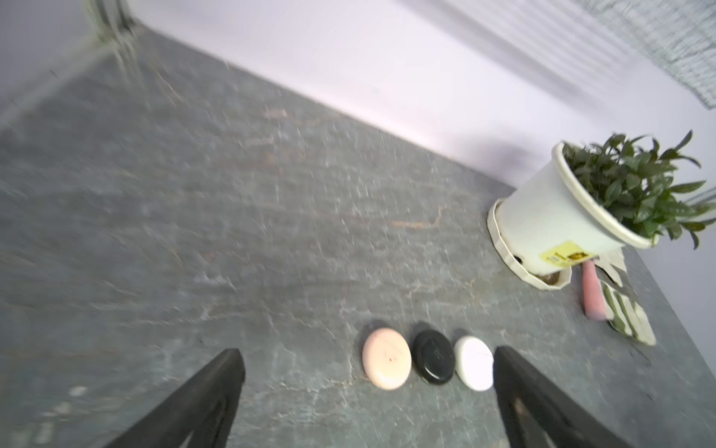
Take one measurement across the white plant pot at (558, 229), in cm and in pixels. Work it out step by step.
Actual size ~ 13.6 cm
Opposite edges: (526, 270), (596, 202)
Size in the image = sqrt((596 - 526)**2 + (270 - 202)**2) = 98 px
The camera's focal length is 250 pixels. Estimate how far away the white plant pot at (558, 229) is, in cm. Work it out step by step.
Depth = focal length * actual size / size in the image = 250 * 13.6 / 98 = 34.7 cm
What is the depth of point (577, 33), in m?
0.390
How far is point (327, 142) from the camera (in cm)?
38.9
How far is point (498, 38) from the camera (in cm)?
40.3
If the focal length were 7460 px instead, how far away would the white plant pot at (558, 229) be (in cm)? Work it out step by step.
Depth = focal length * actual size / size in the image = 7460 * 13.6 / 98 = 1035.3 cm
